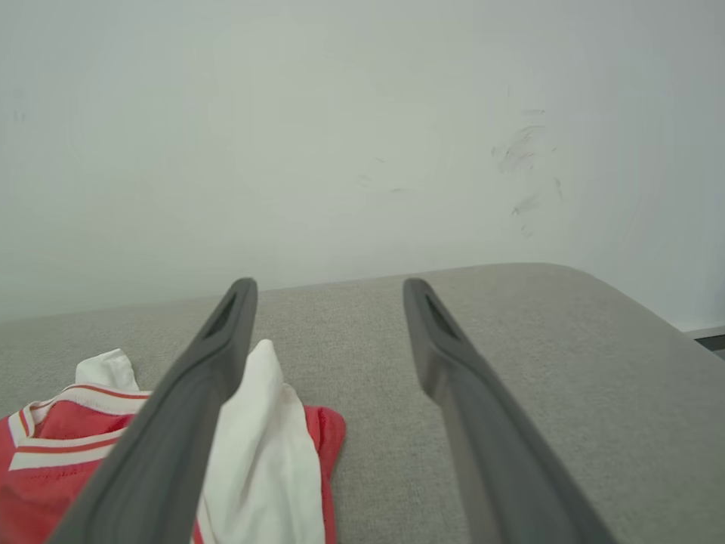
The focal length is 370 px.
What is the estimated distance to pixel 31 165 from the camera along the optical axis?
50.4 centimetres

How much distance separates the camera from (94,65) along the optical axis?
463 mm

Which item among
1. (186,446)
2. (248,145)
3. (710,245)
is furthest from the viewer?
(710,245)

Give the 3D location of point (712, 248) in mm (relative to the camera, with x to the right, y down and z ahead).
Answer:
(643, -42, 712)

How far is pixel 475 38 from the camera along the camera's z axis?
20.21 inches

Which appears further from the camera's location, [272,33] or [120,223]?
[120,223]

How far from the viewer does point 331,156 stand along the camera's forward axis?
1.825 feet

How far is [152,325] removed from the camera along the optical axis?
0.393 metres

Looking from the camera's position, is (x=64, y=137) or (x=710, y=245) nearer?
(x=64, y=137)

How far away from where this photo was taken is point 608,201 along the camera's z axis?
0.642 metres

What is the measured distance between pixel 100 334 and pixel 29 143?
1.149 ft

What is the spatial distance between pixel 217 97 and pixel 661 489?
0.599m

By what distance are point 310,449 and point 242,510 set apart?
0.163 ft

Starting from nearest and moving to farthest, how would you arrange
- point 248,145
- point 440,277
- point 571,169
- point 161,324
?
point 161,324 < point 440,277 < point 248,145 < point 571,169

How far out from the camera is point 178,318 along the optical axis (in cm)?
40.3

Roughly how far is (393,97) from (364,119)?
0.051 m

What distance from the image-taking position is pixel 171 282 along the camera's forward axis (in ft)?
2.011

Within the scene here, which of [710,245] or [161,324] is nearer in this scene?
[161,324]

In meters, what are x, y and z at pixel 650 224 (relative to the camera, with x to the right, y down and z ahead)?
(0.498, -0.083, 0.672)

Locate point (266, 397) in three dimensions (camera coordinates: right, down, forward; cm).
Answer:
(-5.6, 7.3, 21.2)

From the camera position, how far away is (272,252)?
24.08 inches

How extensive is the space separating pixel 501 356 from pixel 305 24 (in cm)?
47.3

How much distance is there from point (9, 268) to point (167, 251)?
28.5 cm
